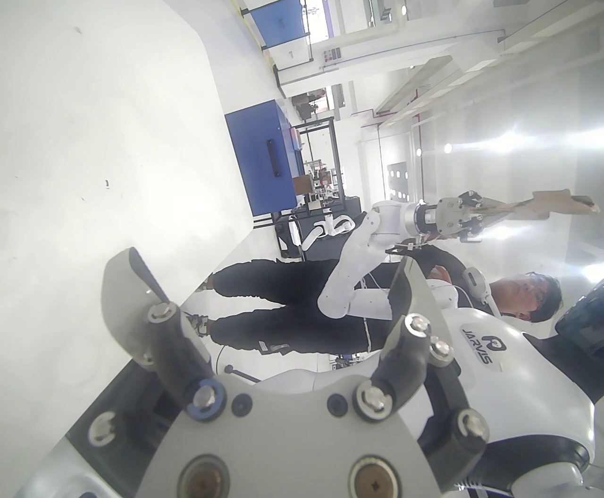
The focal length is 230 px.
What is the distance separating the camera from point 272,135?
0.84 metres

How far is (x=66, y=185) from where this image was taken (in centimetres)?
23.2

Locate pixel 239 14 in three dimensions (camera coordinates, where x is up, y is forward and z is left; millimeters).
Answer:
(3822, 3425, 887)

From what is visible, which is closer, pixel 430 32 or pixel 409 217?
pixel 409 217

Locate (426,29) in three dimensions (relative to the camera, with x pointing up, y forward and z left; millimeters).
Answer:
(4467, 4192, -2693)

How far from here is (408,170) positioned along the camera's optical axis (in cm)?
698.7

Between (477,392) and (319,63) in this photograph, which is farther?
(319,63)

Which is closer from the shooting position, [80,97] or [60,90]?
[60,90]

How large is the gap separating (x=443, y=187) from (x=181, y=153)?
7153 millimetres

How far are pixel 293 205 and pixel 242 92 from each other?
299.5cm

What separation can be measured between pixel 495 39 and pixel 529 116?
1787 mm

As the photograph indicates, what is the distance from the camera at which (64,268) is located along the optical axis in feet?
0.71

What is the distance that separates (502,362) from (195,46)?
0.96 m

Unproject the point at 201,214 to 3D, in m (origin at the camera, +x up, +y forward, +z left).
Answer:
(0.074, 0.490, 0.202)

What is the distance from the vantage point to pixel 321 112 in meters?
6.71

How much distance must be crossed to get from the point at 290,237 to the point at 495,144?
478.1 cm

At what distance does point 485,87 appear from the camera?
4.46m

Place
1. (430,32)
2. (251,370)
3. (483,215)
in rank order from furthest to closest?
1. (430,32)
2. (251,370)
3. (483,215)

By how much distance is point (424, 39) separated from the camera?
4.30 m

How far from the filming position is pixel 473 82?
15.446ft

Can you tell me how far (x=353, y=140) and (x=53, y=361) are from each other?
315.36 inches

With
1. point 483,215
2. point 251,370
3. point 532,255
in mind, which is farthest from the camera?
point 532,255

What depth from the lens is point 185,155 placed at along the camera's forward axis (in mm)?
466
